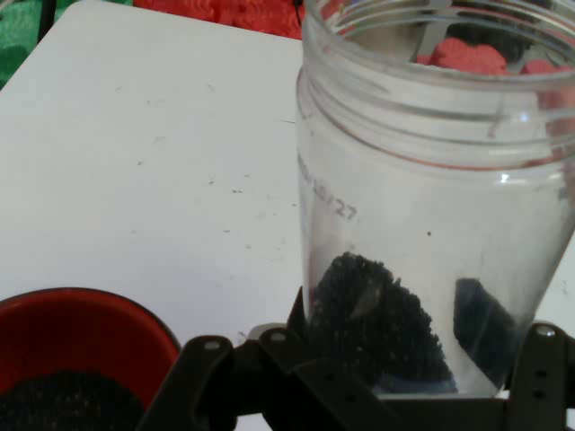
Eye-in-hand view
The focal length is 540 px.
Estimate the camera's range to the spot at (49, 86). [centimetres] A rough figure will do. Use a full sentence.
Along the camera's viewing axis, the spot at (49, 86) is 56 cm out.
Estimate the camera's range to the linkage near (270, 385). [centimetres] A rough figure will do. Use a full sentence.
Along the camera's viewing axis, the linkage near (270, 385) is 13 cm out.
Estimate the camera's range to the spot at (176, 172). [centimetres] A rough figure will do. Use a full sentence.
Along the camera's viewing axis, the spot at (176, 172) is 51 cm out.
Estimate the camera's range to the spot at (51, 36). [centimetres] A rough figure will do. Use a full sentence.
Along the camera's viewing axis, the spot at (51, 36) is 63 cm out.
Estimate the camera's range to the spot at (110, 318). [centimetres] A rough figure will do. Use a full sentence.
Along the camera's viewing axis, the spot at (110, 318) is 34 cm out.
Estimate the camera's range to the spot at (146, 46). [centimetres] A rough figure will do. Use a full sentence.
Along the camera's viewing axis, the spot at (146, 46) is 64 cm out.
